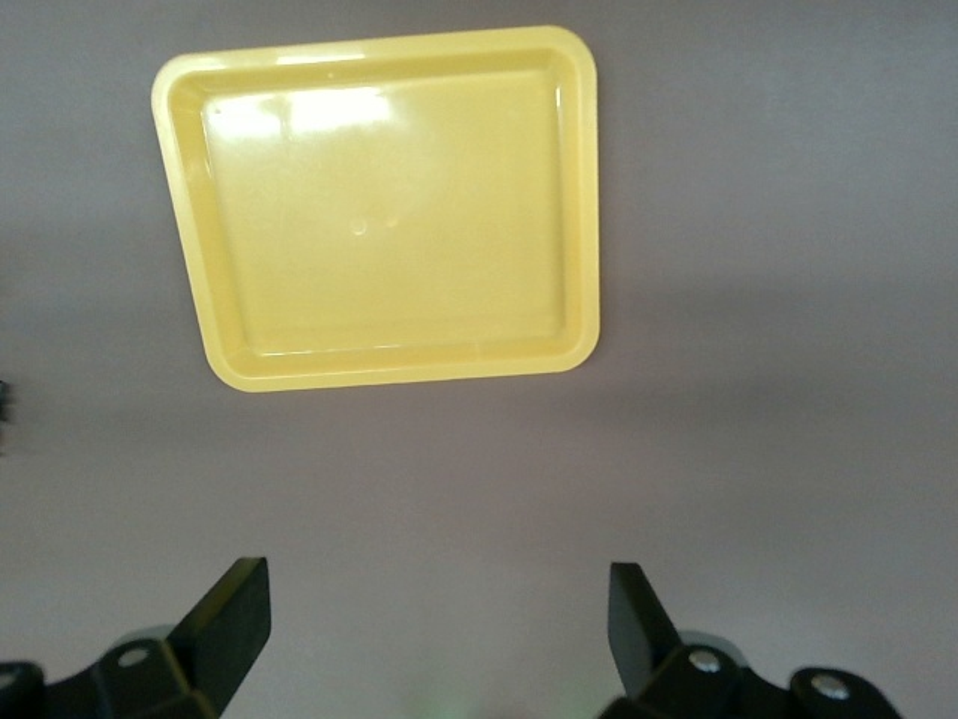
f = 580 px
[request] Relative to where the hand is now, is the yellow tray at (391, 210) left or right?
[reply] Left.
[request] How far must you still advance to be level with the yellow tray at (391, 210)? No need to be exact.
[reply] 34 centimeters ahead.
